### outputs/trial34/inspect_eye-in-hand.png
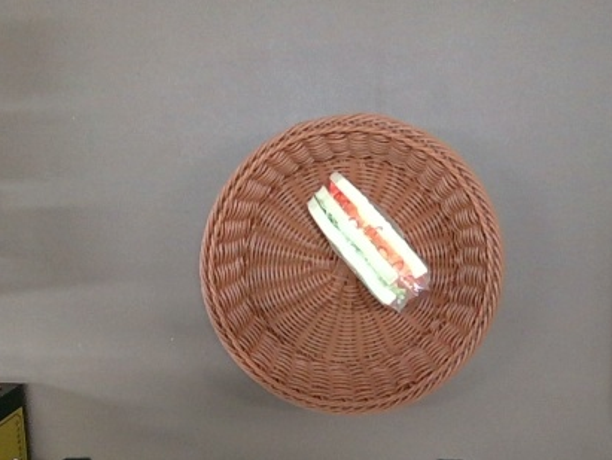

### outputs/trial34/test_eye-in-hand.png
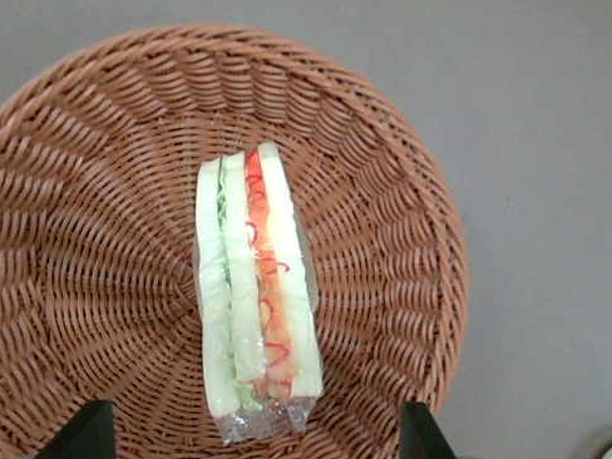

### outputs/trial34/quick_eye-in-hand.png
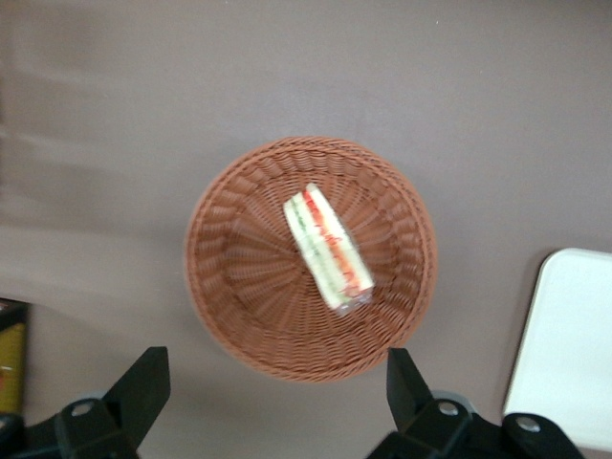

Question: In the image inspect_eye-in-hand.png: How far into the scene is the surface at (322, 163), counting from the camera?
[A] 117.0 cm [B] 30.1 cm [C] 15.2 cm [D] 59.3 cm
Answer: D

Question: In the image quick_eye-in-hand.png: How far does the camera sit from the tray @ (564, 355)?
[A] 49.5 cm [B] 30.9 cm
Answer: A

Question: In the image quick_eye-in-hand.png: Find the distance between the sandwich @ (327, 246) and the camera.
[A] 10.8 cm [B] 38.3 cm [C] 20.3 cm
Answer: B

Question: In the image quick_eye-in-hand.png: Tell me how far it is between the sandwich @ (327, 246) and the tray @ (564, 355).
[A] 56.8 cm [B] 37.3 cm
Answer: B

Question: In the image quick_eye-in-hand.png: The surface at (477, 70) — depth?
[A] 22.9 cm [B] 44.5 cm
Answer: B

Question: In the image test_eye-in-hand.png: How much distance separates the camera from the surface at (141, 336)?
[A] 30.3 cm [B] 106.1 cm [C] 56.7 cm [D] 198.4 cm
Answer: A

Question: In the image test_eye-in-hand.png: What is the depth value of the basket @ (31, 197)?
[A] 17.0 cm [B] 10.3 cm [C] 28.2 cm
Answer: C

